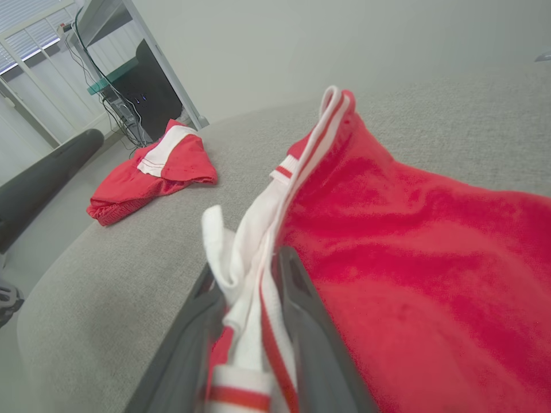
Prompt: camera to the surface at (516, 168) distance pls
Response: 0.176 metres

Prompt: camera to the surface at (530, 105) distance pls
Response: 0.221 metres

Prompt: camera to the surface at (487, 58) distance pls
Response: 0.539 metres

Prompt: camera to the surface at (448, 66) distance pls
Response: 0.579 metres

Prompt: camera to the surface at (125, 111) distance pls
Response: 1.771 metres

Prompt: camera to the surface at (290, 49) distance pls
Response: 0.722 metres

